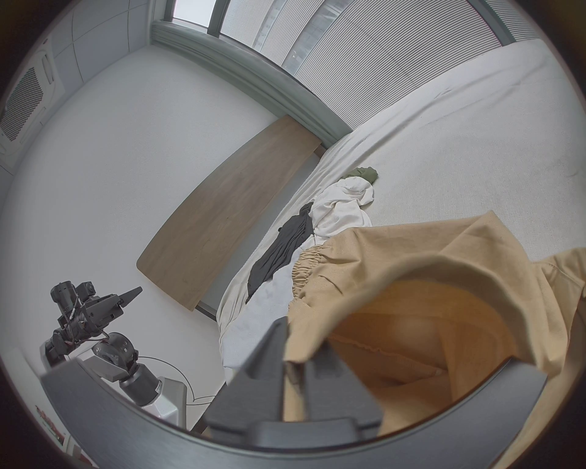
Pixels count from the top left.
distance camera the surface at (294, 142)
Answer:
approx. 110 cm
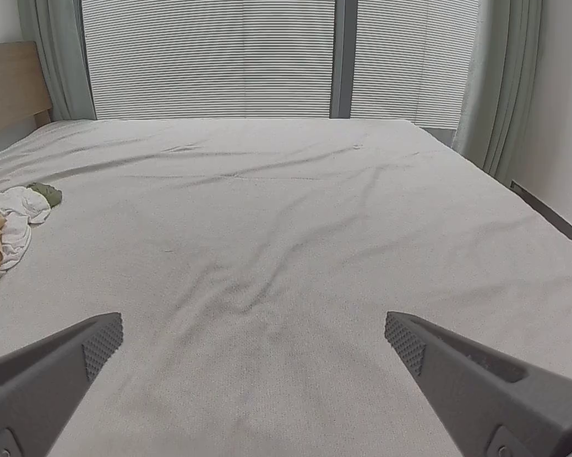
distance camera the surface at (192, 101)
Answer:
approx. 138 cm
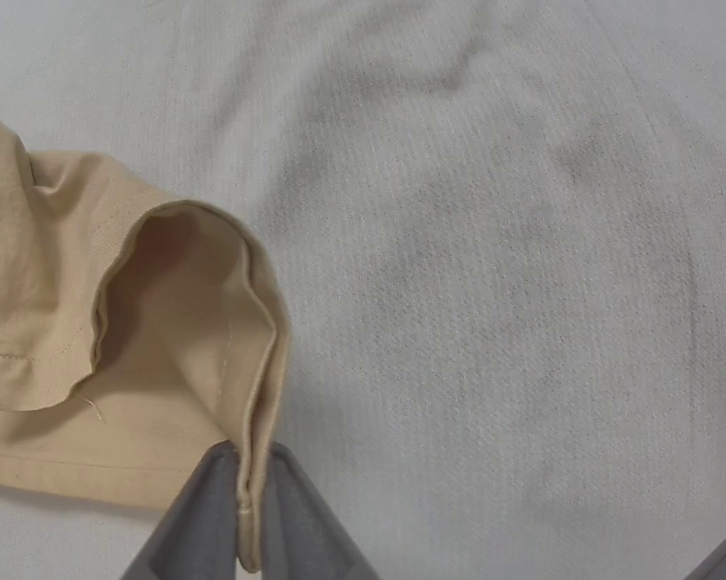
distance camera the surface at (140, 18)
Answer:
approx. 16 cm
